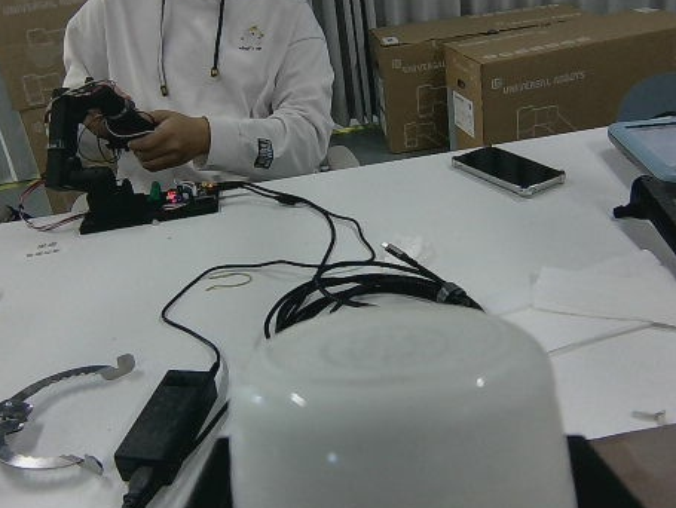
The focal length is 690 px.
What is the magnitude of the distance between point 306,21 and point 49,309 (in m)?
0.88

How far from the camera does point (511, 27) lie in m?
2.84

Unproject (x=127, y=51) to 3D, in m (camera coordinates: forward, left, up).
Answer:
(1.374, 0.423, 0.407)

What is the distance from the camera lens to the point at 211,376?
639mm

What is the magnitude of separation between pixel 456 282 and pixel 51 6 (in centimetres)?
230.6

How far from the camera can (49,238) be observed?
1.00m

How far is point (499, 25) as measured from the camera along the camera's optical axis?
2894 millimetres

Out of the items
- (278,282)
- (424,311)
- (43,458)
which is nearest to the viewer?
(424,311)

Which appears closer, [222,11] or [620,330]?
[620,330]

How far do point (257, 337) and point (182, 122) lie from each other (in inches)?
23.01

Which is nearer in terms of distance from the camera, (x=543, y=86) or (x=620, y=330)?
(x=620, y=330)

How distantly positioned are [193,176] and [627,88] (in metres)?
1.94

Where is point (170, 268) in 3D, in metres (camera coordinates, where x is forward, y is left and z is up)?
(0.874, 0.211, -0.017)

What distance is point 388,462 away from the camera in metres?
0.11

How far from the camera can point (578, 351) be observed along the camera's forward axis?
2.102ft

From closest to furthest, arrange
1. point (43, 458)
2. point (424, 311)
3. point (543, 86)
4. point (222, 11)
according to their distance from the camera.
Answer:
1. point (424, 311)
2. point (43, 458)
3. point (222, 11)
4. point (543, 86)

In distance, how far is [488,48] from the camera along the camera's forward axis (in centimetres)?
258.5

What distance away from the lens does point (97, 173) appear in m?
0.99

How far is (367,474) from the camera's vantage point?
0.11 meters

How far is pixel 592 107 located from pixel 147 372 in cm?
231.4

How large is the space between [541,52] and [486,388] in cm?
254.9

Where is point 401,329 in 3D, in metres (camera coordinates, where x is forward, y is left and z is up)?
(0.137, -0.013, -0.015)

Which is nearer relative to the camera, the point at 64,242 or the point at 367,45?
the point at 64,242
